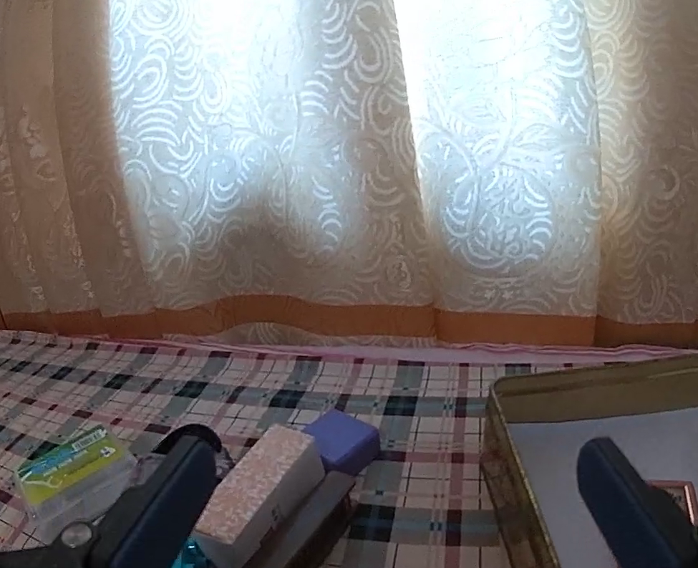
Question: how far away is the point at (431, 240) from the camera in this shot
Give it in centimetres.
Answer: 35.3 centimetres.

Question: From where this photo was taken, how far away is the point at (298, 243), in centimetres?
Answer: 38.3 centimetres.

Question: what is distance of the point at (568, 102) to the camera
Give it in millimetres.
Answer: 270 millimetres.

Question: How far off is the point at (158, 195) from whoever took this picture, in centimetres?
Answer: 36.4 centimetres.

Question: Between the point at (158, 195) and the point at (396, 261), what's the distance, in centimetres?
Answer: 22.1 centimetres.

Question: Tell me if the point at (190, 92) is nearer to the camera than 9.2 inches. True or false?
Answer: False.

